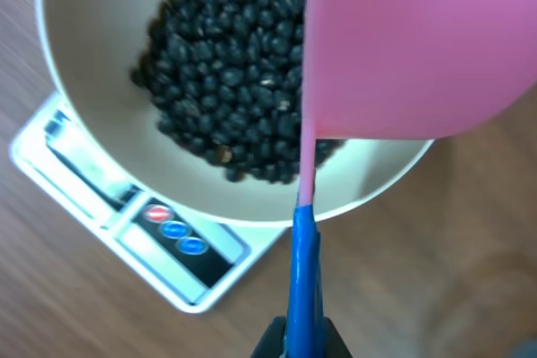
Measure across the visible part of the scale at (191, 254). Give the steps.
True size ~ 15.8 cm
Edges: (15, 140), (241, 275)
Apparent size = sqrt((241 - 15)**2 + (275 - 140)**2) = 263 px
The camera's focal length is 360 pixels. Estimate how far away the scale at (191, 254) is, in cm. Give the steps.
Depth = focal length * true size / apparent size = 360 * 15.8 / 263 = 21.6 cm
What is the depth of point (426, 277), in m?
0.262
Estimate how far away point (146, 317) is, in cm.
24.6
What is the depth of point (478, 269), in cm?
26.6
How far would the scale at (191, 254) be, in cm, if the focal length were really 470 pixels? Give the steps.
Depth = focal length * true size / apparent size = 470 * 15.8 / 263 = 28.2 cm
